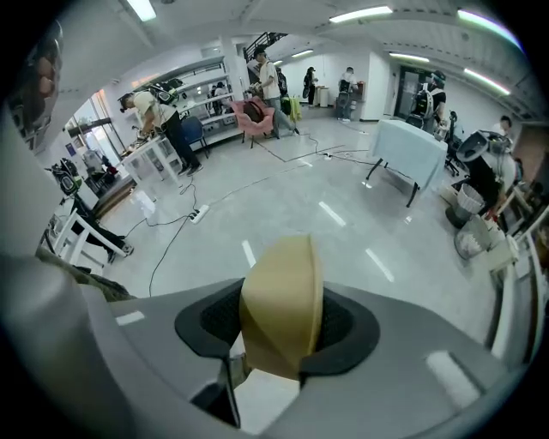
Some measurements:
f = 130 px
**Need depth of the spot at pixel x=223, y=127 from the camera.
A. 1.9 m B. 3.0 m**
B.

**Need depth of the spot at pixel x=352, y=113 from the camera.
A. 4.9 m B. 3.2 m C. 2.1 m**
B.

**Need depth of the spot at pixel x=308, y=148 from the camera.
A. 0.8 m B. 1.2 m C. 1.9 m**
C.

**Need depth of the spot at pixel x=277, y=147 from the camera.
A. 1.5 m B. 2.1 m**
B.

